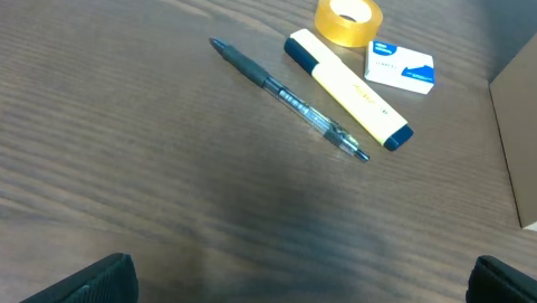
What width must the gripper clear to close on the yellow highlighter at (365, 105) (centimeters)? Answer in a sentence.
The yellow highlighter at (365, 105) measures 2.3 centimeters across.
